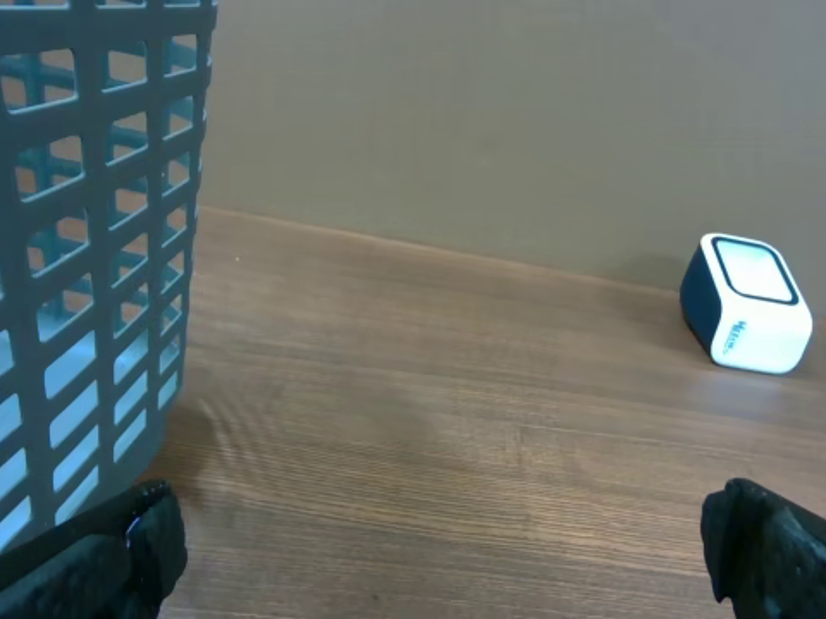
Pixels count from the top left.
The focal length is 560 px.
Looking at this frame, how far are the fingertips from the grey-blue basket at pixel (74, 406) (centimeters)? That's about 17.4 cm.
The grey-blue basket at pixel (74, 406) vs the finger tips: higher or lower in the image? The grey-blue basket at pixel (74, 406) is higher in the image.
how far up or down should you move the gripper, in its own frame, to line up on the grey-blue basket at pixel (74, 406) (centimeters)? It's 4.8 cm down in the gripper's frame.
